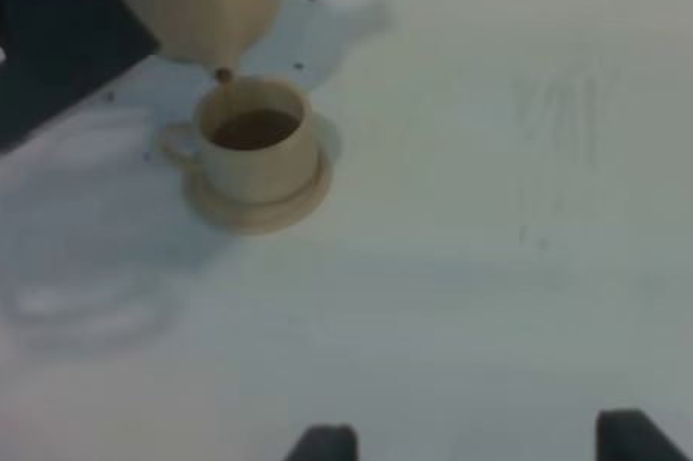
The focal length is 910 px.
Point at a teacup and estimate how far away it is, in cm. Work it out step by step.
Position in the image: (252, 145)
Edge pixels: (210, 93), (291, 196)
Size in pixels = sqrt((291 - 210)^2 + (196 - 93)^2) = 131 px
Real size ≈ 6.0 cm
Distance from the camera = focal length * real size / size in pixels = 910 * 6.0 / 131 = 41.7 cm
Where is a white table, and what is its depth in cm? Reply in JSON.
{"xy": [631, 165], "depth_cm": 46.7}
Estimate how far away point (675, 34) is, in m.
0.533
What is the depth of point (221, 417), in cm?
38.1
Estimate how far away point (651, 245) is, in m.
0.433
